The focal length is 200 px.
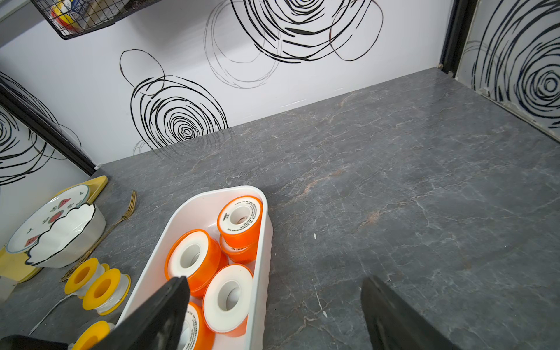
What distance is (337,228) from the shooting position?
280mm

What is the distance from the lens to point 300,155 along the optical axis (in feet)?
1.365

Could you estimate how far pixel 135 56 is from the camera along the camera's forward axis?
1.757 feet

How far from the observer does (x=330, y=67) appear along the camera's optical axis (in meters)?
0.520

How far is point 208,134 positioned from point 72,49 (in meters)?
0.406

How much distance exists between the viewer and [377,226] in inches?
10.48

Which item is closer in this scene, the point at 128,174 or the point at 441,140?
the point at 441,140

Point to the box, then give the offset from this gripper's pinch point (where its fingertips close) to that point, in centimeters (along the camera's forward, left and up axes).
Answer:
(263, 260), offset (13.4, 1.3, -4.4)

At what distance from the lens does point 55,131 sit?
67.6 cm

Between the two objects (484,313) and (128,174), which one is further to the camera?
(128,174)

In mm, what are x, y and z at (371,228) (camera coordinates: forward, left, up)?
(266, -132, -69)

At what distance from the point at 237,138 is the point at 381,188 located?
0.381 m

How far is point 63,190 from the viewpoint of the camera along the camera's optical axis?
26.29 inches

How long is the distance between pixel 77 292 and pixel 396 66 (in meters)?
0.811

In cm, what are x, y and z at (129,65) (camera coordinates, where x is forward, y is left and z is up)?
(55.2, 40.8, 28.6)

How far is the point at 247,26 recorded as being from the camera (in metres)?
0.480

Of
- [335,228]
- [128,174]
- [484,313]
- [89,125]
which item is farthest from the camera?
[89,125]

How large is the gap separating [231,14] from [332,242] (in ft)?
1.704
